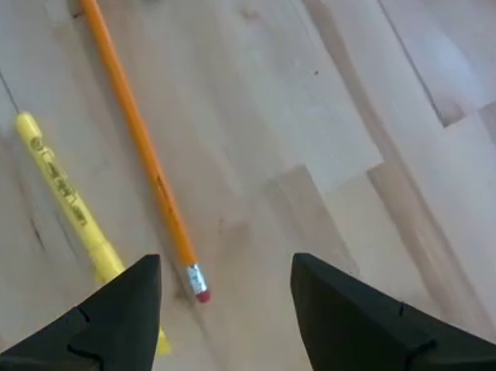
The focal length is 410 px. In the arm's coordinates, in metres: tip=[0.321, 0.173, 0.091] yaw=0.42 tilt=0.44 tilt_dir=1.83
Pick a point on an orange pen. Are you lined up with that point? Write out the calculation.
Orange pen: at (179, 232)
Going straight down, the gripper lands at: (204, 256)
Gap right in the image: about -0.013 m
Gap up in the image: about 0.012 m
Image right, in the arm's axes = (cos(yaw), sin(yaw)) = (cos(0.42), sin(0.42)) = (0.913, 0.408)
Image up, in the arm's axes = (-sin(yaw), cos(yaw)) = (-0.408, 0.913)
Move = gap right * image right + gap up * image up = -0.013 * (0.913, 0.408) + 0.012 * (-0.408, 0.913) = (-0.017, 0.006) m
New position = tip + move = (0.321, 0.173) + (-0.017, 0.006) = (0.304, 0.179) m
Distance to move = sqrt((-0.017)^2 + 0.006^2) = 0.018 m
Lined up (within 0.02 m)? 0.018 < 0.02, so yes
